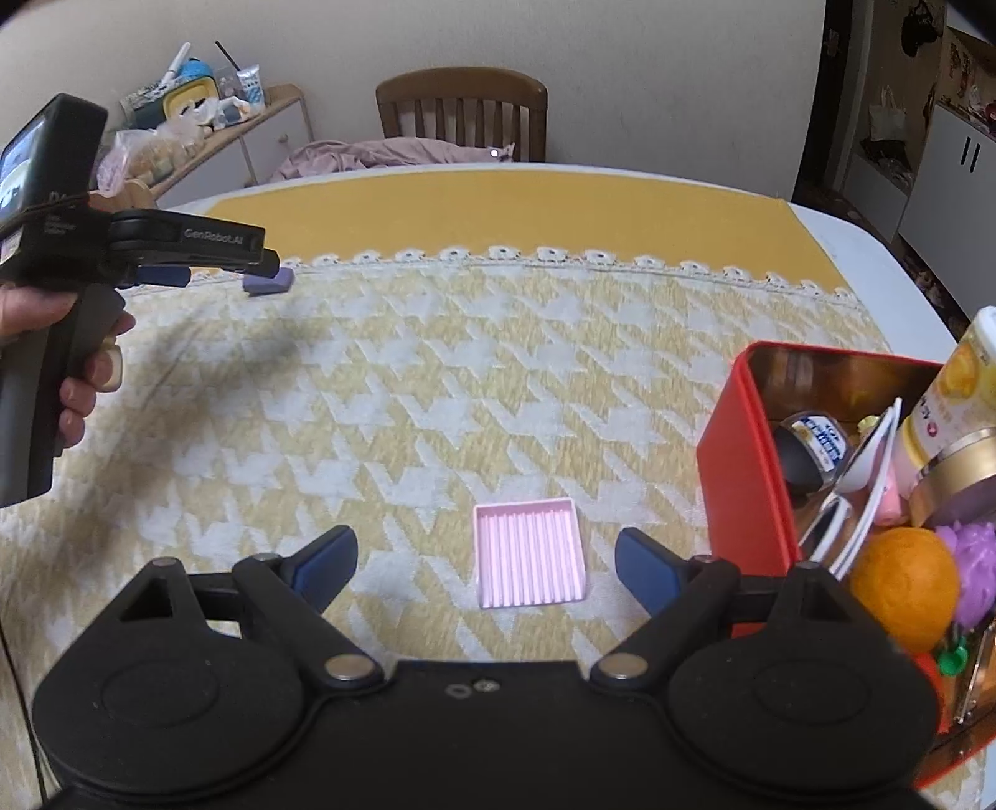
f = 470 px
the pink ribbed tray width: 45 millimetres
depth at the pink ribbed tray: 185 millimetres
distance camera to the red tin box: 163 millimetres
